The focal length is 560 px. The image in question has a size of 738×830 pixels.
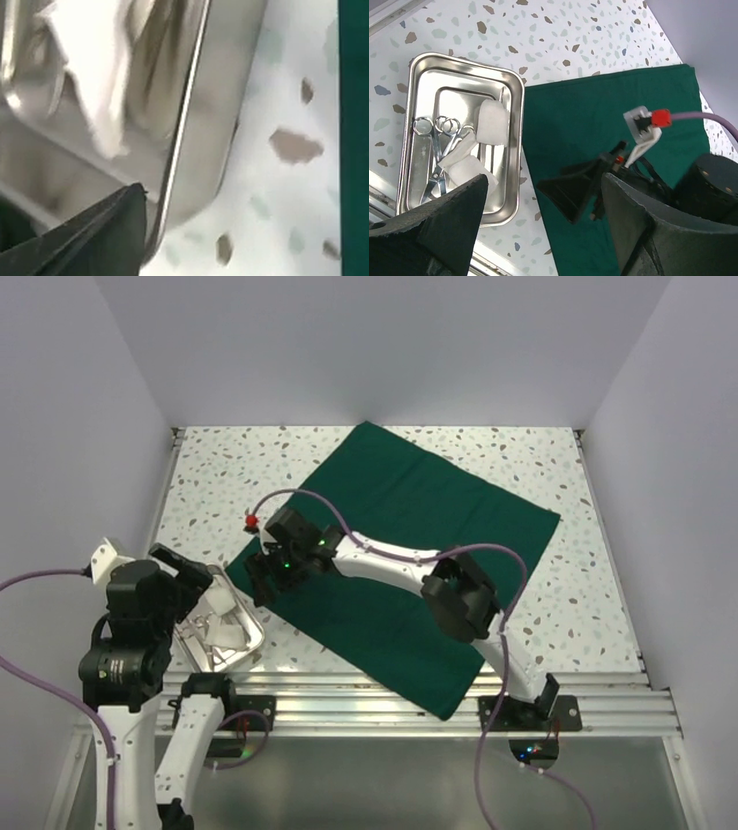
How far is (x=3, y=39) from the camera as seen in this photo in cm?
30.3

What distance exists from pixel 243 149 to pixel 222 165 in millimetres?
11

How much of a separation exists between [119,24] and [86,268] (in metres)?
0.149

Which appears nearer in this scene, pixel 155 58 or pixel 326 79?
pixel 326 79

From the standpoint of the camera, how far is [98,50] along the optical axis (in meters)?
0.240

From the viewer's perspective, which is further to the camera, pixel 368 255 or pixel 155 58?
pixel 155 58

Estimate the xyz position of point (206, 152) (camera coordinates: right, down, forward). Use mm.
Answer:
(9, 5, 212)

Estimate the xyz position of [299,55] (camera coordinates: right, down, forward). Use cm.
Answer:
(4.2, -3.0, 20.2)

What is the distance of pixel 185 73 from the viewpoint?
0.590 ft

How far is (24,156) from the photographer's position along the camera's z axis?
11.09 inches

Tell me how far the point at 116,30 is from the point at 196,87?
64 millimetres

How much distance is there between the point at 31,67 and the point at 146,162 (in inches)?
3.26

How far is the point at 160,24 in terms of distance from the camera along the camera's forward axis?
0.761 ft

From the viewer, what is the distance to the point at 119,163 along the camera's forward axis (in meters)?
0.272

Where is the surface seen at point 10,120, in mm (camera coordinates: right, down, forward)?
(-87, -9, 304)

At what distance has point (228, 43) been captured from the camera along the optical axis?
19.2cm

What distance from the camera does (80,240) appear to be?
4.19 inches

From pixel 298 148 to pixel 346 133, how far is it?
2.2 centimetres

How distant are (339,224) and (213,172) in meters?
0.053

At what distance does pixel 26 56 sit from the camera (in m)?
0.297
